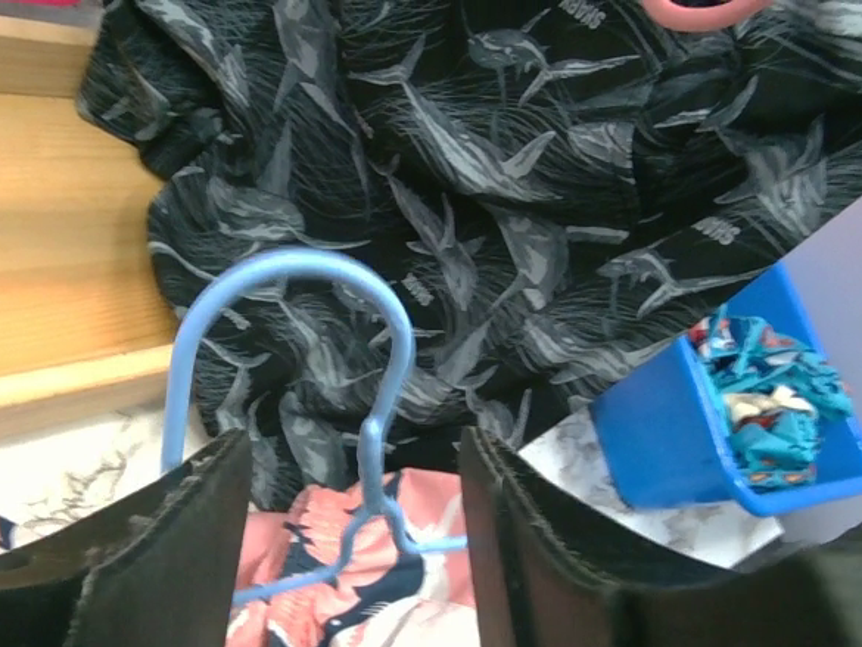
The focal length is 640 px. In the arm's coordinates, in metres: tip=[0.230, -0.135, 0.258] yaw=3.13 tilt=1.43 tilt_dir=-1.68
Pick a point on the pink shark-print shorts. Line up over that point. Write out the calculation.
Pink shark-print shorts: pixel (377, 627)
Spot straight below the gripper: (113, 599)
Error right in the image ≈ 0.117 m
Error up in the image ≈ -0.014 m
Image right, in the arm's axes = (cos(yaw), sin(yaw)) = (cos(3.13), sin(3.13)) = (-1.000, 0.012)
Image up, in the arm's axes = (-sin(yaw), cos(yaw)) = (-0.012, -1.000)
Move = error right · image right + error up · image up = 0.117 · (-1.000, 0.012) + (-0.014) · (-0.012, -1.000) = (-0.117, 0.015) m
Goal = tip + move = (0.230, -0.135) + (-0.117, 0.015) = (0.113, -0.120) m
Distance to move = √((-0.117)² + 0.015²) = 0.118 m
Lined up already (within 0.02 m)? 0.118 ≥ 0.02, so no
